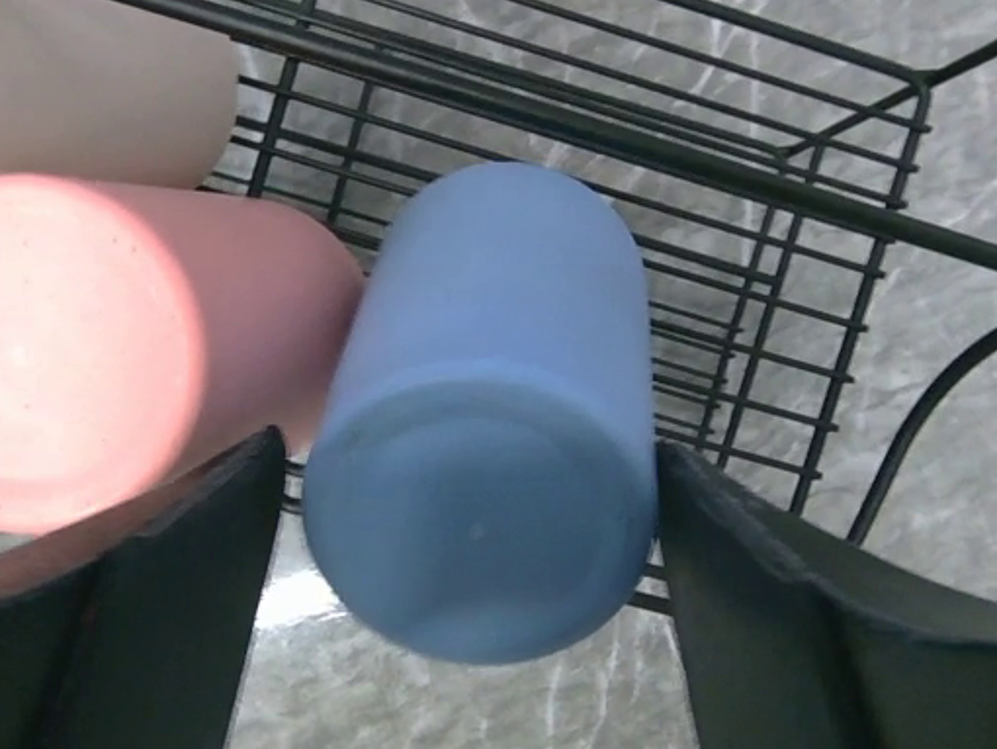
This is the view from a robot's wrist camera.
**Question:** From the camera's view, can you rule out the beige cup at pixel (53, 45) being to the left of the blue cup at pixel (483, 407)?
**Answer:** no

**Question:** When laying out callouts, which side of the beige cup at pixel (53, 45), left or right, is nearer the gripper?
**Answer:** right

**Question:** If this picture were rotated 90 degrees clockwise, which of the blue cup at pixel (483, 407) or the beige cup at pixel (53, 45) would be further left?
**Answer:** the blue cup

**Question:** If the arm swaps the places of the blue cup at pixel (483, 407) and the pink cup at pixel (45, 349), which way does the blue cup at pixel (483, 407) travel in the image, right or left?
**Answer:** left

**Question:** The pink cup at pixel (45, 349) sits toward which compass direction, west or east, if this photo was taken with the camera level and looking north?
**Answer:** west

